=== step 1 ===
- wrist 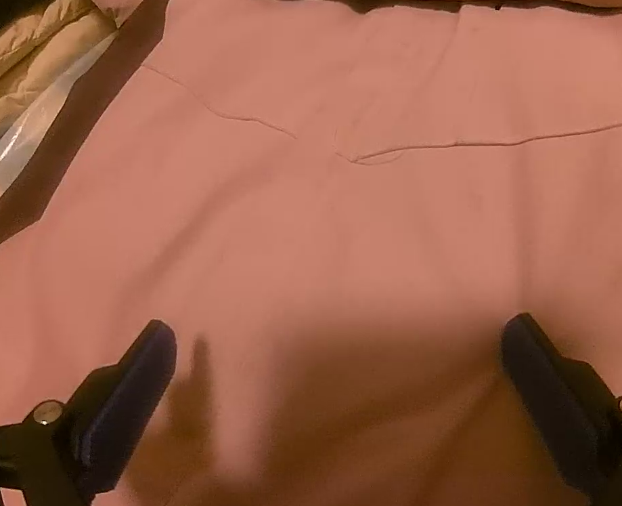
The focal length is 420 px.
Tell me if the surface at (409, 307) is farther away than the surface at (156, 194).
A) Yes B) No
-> B
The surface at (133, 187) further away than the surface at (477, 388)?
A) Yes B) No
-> A
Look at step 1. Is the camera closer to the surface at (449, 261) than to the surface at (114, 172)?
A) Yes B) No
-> A
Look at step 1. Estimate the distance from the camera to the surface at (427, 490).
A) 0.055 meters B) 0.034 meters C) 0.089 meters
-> C
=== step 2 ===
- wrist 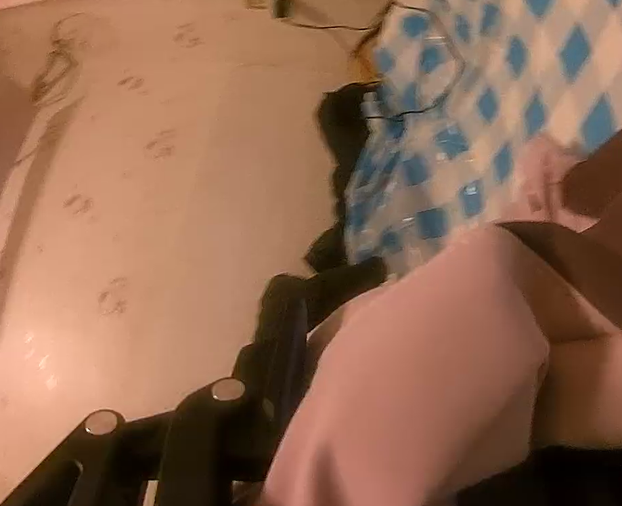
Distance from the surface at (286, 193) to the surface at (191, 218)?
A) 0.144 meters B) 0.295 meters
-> B
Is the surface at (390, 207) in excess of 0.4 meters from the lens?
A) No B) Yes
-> B
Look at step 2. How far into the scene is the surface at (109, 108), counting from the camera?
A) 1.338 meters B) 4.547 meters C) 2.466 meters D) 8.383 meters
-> A
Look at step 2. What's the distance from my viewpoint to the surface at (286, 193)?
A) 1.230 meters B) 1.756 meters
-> A
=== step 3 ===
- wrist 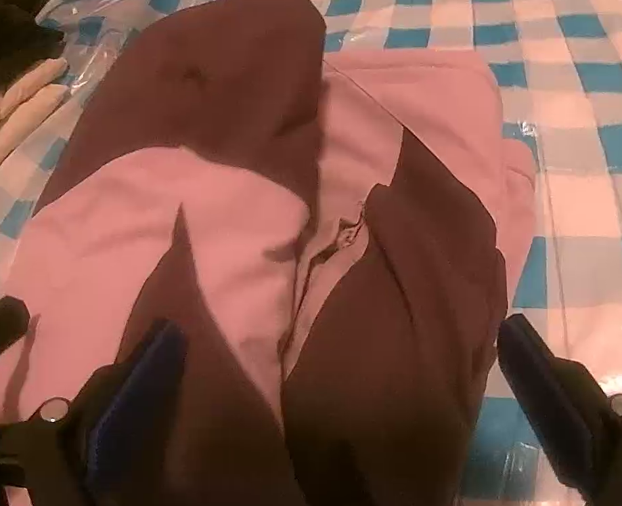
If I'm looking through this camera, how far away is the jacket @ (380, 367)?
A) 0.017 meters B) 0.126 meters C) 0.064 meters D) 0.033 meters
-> B
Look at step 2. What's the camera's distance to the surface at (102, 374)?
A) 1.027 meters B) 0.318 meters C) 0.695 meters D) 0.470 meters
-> A
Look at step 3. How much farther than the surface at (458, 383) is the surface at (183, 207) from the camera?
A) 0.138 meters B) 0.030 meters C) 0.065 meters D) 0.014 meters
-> B
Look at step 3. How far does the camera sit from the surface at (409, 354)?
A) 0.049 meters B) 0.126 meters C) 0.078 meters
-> B
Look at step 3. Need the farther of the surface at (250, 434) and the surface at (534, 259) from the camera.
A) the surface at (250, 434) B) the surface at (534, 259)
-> B
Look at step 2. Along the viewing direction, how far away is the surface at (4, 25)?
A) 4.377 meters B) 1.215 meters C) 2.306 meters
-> B
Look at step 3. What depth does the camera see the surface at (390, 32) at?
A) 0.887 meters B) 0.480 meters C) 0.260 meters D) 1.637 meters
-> B
